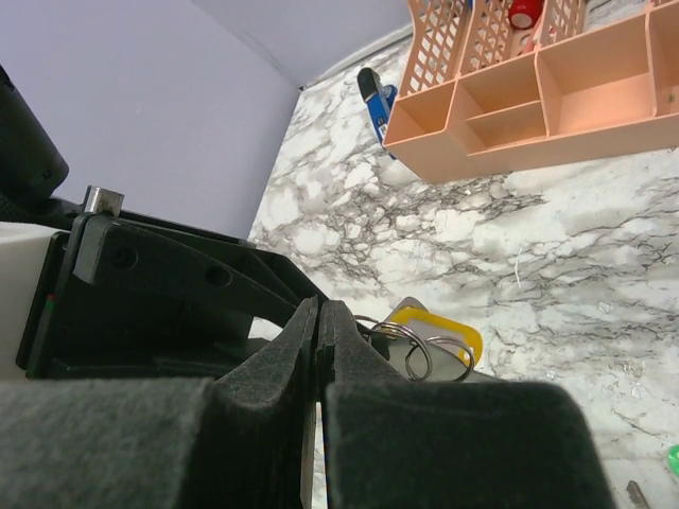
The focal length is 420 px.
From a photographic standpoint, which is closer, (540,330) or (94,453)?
(94,453)

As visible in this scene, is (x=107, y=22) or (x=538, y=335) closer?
(x=538, y=335)

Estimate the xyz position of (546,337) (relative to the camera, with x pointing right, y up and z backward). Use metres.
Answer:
(0.173, -0.069, -0.350)

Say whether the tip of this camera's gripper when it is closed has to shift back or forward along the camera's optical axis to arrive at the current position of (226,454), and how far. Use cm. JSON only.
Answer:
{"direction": "back", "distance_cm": 11.3}

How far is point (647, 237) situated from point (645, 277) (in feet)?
0.111

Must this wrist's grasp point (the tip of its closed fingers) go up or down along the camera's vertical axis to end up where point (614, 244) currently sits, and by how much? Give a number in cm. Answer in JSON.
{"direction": "up", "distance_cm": 2.8}

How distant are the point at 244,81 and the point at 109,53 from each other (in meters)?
0.250

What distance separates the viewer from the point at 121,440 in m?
0.031

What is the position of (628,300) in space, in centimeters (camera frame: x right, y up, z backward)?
(22.1, -3.4, -31.8)

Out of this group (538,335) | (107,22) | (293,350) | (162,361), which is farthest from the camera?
(107,22)

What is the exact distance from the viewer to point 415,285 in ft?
1.544

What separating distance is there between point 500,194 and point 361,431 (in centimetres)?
44.5

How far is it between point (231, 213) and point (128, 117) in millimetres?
242

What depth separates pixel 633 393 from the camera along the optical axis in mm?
294

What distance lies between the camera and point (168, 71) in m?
0.744

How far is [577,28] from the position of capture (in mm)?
429

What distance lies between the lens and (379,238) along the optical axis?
541 millimetres

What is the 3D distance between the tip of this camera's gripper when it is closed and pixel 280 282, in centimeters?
4.7

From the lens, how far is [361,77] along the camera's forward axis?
61.2 centimetres

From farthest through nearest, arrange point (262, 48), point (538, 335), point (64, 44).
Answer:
point (262, 48) > point (64, 44) > point (538, 335)

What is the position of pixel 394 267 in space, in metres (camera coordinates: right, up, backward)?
(0.063, -0.014, -0.503)

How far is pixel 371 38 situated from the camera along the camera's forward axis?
755 mm

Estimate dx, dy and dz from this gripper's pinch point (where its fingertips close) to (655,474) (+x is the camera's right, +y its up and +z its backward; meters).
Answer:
(0.212, -0.125, -0.121)

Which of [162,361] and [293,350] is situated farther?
[162,361]

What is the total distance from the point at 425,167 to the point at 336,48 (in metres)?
0.455

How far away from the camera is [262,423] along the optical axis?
45 mm

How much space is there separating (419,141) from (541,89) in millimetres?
120
